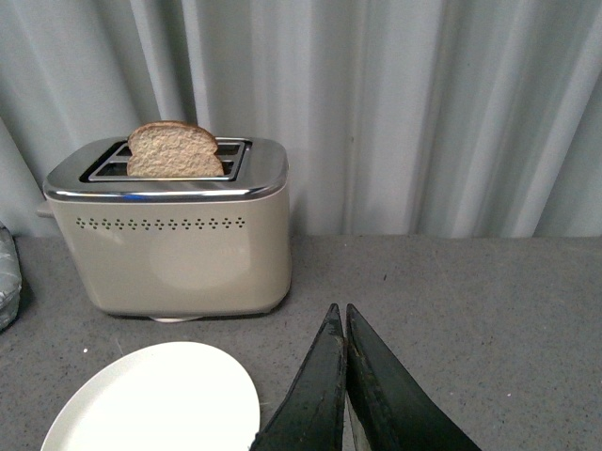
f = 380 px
Depth reading at the bread seen at column 176, row 151 (millimetres)? Answer: 391 millimeters
How much farther than the toaster seen at column 170, row 230 is the surface at column 587, row 278 from the camera (millimetres)? Answer: 155 millimeters
What's the straight distance from the surface at column 530, row 188 over to the toaster seen at column 170, row 230 (millimetres)? Answer: 537 millimeters
